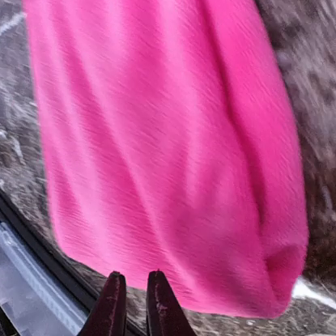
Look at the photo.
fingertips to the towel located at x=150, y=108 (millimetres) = 70
